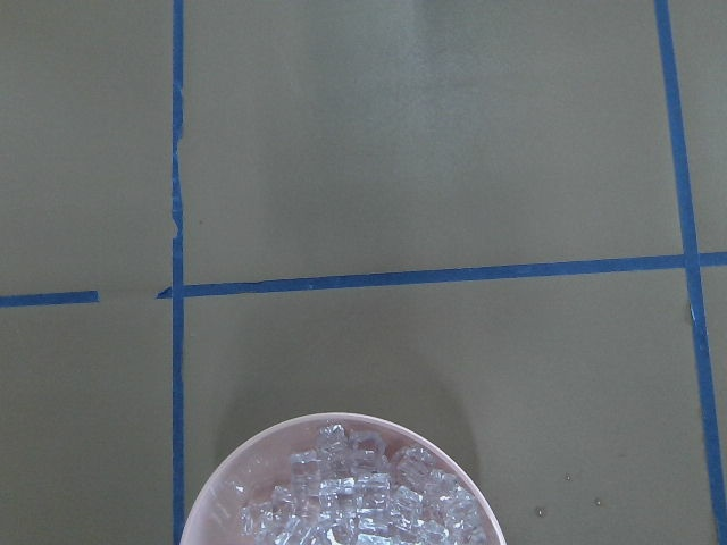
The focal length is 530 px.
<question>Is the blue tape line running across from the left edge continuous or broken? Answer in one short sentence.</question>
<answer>It is broken, with a gap near the left side.</answer>
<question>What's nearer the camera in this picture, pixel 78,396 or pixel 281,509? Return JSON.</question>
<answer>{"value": "pixel 281,509"}</answer>
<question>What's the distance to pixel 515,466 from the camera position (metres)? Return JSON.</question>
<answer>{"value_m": 0.395}</answer>
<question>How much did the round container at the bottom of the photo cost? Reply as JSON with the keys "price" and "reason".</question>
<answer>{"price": null, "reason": "The photo doesn't show what it cost, so I can't tell."}</answer>
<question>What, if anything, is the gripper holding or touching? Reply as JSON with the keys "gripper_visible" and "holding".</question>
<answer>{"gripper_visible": false, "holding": null}</answer>
